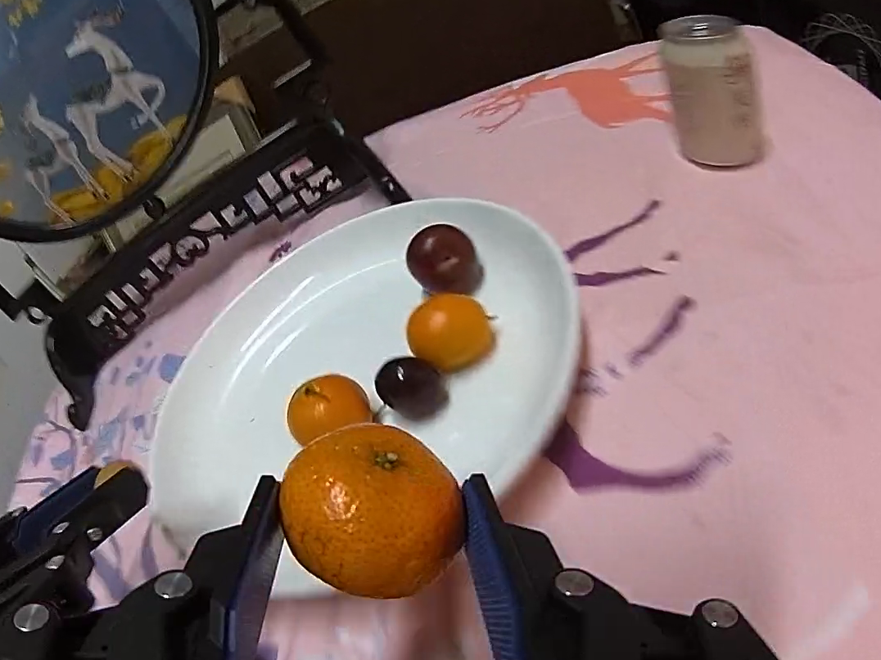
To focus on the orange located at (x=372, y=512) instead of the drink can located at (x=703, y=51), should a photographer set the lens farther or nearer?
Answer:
Nearer.
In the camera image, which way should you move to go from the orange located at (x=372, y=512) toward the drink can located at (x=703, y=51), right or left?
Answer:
Right.
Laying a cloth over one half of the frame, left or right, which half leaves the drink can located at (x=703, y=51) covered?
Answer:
Right.
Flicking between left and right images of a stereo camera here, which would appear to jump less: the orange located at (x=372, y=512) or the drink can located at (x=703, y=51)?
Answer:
The drink can.
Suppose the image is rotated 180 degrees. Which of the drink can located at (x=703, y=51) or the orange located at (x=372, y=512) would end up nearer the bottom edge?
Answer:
The drink can.
